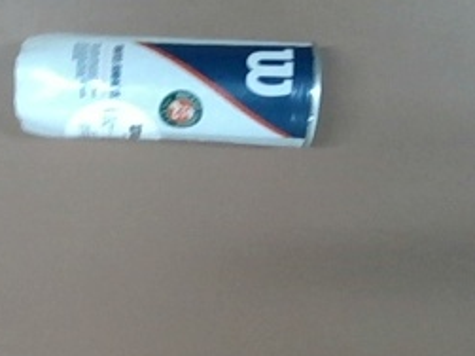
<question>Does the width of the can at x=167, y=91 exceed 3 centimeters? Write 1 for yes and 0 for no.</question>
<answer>1</answer>
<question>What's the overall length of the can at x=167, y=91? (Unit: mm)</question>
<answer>about 213 millimeters</answer>
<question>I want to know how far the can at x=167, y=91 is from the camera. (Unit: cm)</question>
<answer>about 49.8 centimeters</answer>
